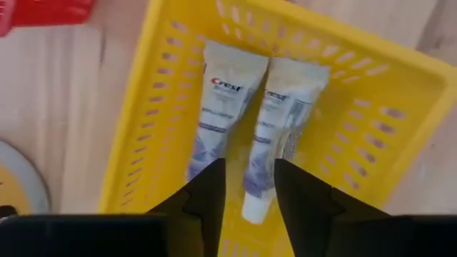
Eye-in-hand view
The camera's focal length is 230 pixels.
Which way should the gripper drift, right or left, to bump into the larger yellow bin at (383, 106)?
right
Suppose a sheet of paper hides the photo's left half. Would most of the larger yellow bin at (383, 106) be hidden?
no
